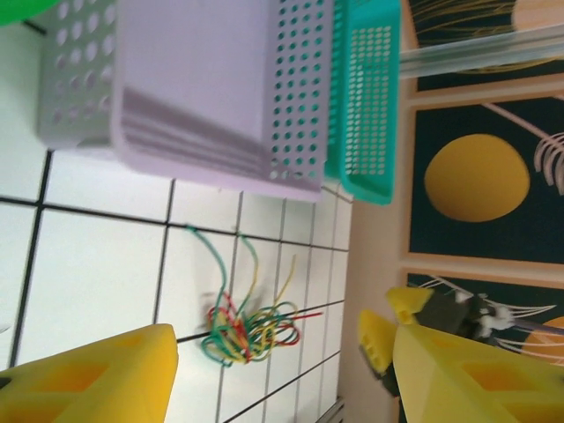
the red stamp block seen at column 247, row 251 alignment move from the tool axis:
Can't see any red stamp block
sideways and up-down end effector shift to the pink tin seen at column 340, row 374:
Pink tin not found
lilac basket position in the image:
column 211, row 89
